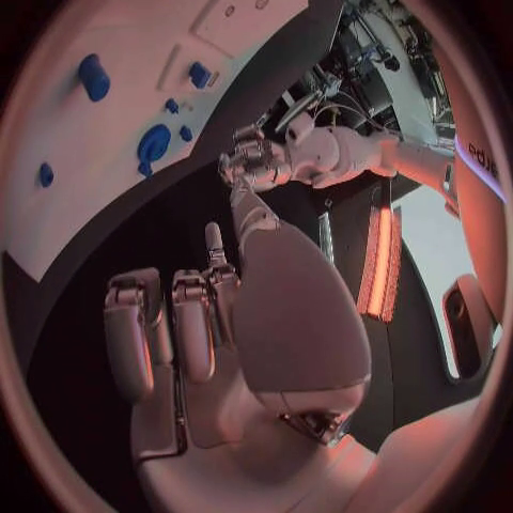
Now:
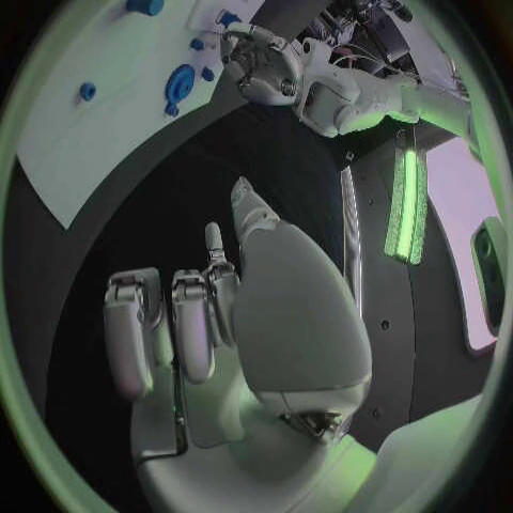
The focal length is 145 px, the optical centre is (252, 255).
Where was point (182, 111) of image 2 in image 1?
[157, 168]
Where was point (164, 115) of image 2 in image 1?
[136, 174]
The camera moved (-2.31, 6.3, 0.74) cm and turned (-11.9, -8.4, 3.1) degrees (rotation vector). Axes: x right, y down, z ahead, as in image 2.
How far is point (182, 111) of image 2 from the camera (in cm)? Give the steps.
Match in image 1: (157, 168)
Lens distortion: too large to triangulate
Depth ≈ 24.0 cm
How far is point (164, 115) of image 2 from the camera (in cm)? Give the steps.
Match in image 1: (136, 174)
Lens distortion: too large to triangulate
Depth ≈ 19.9 cm
